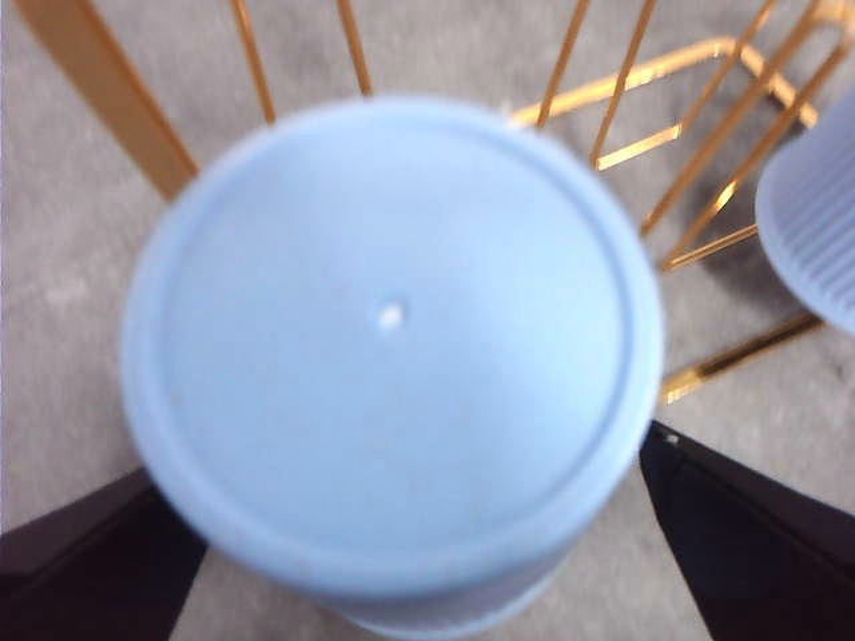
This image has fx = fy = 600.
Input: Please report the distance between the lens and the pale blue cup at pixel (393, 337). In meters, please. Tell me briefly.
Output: The depth of the pale blue cup at pixel (393, 337) is 0.068 m.
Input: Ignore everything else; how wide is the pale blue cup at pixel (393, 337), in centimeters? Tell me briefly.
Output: The physical width of the pale blue cup at pixel (393, 337) comes out to 6.0 cm.
